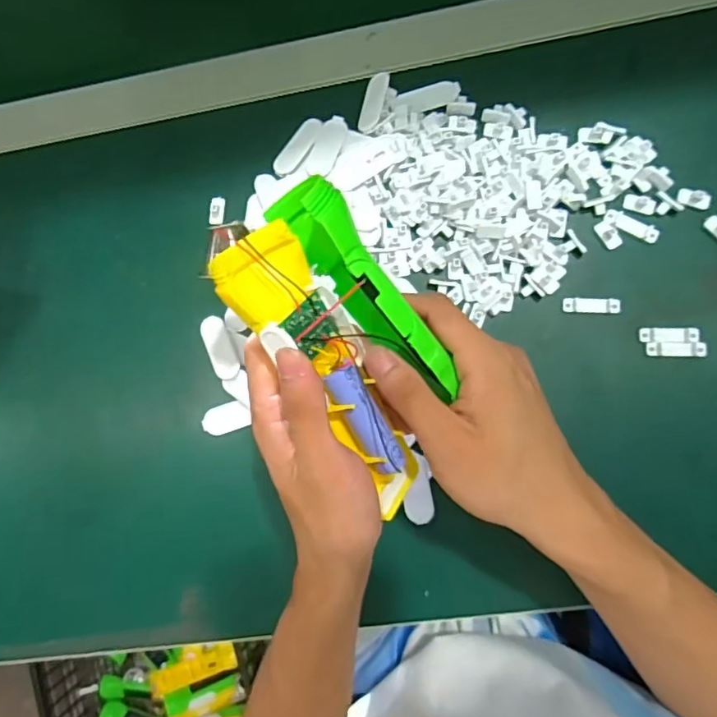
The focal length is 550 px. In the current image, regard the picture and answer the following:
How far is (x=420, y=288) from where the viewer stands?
40.2cm

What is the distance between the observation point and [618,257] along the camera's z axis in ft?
1.29

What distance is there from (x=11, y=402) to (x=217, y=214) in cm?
22.0

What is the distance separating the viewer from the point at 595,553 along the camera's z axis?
0.933 feet

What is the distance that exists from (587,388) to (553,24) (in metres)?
0.28

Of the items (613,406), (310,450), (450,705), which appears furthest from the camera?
(613,406)

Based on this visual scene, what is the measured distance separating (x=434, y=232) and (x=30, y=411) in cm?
33.9

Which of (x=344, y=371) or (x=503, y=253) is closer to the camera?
(x=344, y=371)

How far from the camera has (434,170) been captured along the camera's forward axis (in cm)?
39.3

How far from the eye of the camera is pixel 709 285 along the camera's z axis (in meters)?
0.39

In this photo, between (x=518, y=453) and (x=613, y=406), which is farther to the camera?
(x=613, y=406)

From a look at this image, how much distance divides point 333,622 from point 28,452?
0.28 m

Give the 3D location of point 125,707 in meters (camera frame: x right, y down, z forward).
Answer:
(-0.474, 0.701, 1.082)

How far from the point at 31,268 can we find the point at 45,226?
3.5 cm

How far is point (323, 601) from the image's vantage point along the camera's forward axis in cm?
28.7

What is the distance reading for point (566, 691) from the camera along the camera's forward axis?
1.067 feet

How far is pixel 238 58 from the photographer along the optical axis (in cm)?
42.9

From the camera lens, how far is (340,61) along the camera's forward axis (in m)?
0.42

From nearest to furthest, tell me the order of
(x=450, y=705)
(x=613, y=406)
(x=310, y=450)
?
(x=310, y=450)
(x=450, y=705)
(x=613, y=406)

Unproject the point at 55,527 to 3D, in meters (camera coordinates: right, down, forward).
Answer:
(-0.237, 0.131, 0.413)

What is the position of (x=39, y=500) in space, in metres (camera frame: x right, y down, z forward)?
(-0.251, 0.111, 0.414)

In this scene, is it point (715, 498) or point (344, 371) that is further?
point (715, 498)

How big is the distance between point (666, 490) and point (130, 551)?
0.39 meters
